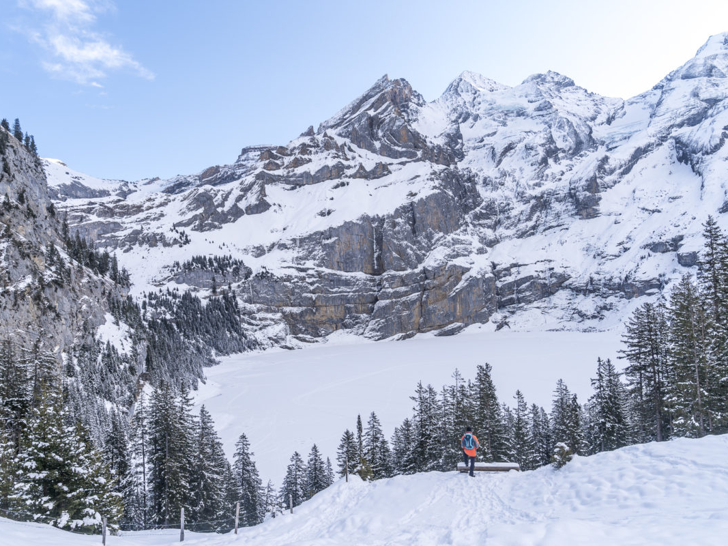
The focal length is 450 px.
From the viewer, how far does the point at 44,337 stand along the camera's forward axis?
5762cm

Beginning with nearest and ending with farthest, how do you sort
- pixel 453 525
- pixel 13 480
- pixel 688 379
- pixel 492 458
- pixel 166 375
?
1. pixel 453 525
2. pixel 13 480
3. pixel 688 379
4. pixel 492 458
5. pixel 166 375

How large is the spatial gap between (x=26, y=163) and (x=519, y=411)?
83.1 m

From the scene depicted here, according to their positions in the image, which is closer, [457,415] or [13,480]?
[13,480]

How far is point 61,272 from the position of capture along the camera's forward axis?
228 ft

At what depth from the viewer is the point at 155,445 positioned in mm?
29853

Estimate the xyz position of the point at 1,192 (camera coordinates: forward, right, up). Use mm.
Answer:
(63454, -51445, 11481)

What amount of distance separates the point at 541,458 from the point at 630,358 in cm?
1481

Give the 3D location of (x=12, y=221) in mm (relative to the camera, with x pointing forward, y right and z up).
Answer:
(62207, -48899, 7170)

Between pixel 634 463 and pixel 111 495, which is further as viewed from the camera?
pixel 111 495

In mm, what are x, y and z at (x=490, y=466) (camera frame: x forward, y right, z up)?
(16955, 4740, -7232)

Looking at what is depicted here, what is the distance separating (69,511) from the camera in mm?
18855

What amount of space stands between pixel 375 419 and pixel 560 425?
16153 mm

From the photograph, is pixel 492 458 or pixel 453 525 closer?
pixel 453 525

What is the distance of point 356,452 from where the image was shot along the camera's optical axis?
37215 millimetres

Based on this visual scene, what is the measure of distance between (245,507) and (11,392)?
66.6ft

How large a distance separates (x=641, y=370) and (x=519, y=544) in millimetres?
28737

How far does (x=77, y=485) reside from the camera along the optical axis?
19.2 metres

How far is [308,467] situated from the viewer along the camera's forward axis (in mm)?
39815

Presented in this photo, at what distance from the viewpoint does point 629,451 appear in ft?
46.4

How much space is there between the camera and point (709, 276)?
2912cm

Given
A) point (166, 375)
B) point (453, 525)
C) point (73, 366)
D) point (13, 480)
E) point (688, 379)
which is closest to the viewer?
point (453, 525)

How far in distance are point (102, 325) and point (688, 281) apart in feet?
273
